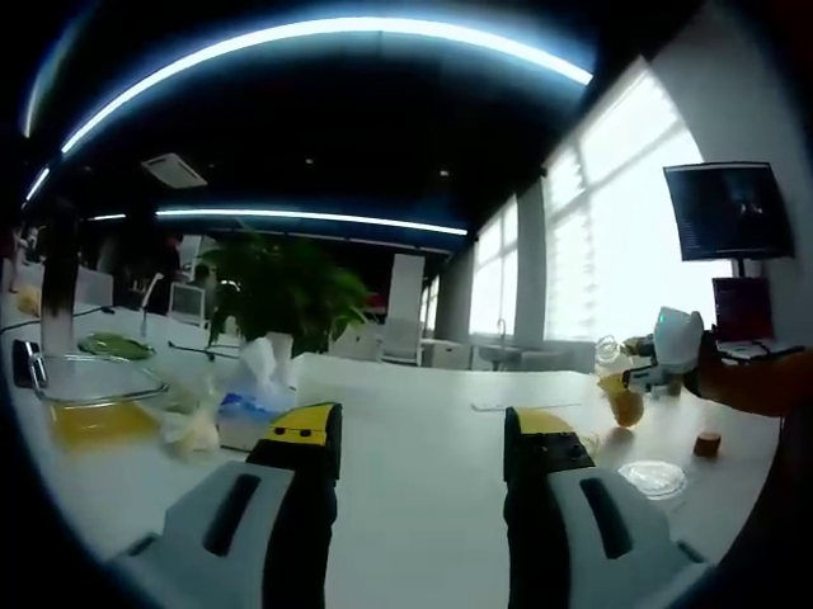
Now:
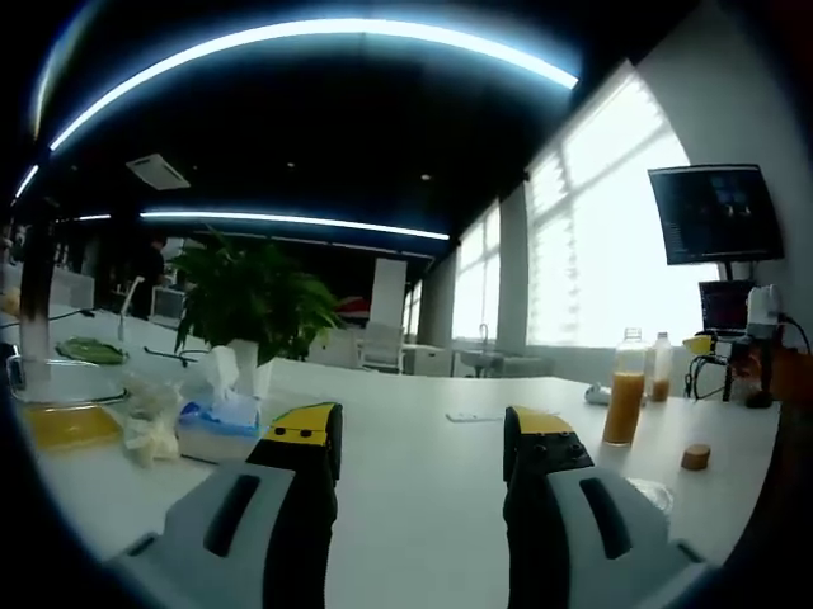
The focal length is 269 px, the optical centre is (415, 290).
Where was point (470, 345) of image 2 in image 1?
[488, 340]
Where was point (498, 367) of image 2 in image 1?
[516, 361]
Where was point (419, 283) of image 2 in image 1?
[437, 278]
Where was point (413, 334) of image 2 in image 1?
[431, 329]
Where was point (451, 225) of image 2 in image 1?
[469, 220]
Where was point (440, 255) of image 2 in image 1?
[458, 251]
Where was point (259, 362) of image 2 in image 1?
[293, 354]
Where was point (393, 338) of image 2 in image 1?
[411, 332]
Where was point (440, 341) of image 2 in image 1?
[458, 336]
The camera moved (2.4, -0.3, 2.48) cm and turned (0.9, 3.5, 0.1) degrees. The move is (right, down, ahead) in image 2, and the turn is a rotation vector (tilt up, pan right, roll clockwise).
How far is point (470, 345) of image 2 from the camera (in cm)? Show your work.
Same point in image 1: (488, 340)
Lens distortion: small
Without the rotation = (488, 340) rotated by (-0.9, -3.5, -0.1) degrees = (471, 344)
Shift in x = 471 − 470 = 1 px, too small to triangulate
Depth ≈ 354.9 cm
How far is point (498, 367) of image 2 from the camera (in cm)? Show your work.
Same point in image 1: (516, 361)
Lens distortion: too large to triangulate
Depth ≈ 183.6 cm
